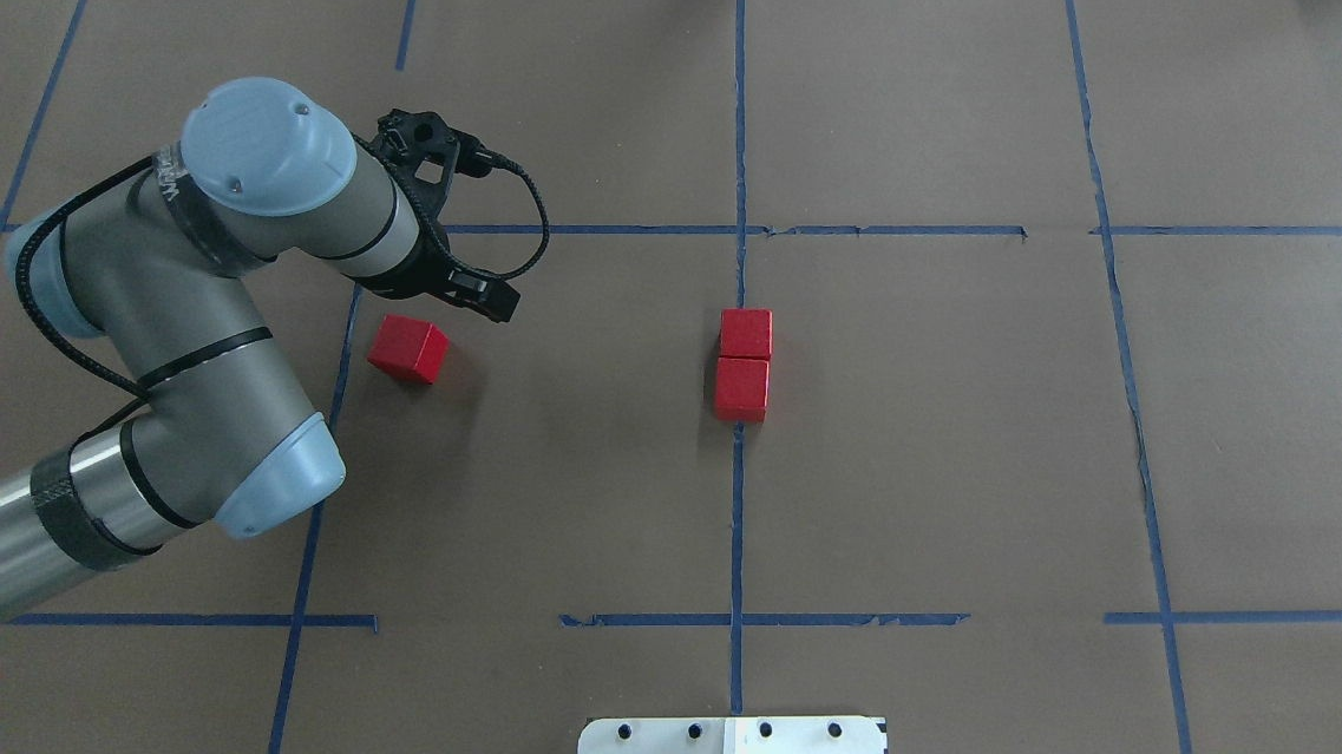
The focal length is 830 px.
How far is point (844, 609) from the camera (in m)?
0.762
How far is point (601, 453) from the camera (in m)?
0.811
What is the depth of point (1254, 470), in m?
0.811
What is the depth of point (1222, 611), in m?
0.763
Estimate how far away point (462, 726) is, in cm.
72.2
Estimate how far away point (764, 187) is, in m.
0.919
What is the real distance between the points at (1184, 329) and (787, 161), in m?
0.458
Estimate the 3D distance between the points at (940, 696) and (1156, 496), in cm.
28.4
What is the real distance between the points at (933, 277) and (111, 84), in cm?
96.4
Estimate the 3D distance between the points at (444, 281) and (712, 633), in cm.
39.0
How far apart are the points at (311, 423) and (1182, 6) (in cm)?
104.5
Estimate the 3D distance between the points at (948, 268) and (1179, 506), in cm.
32.4
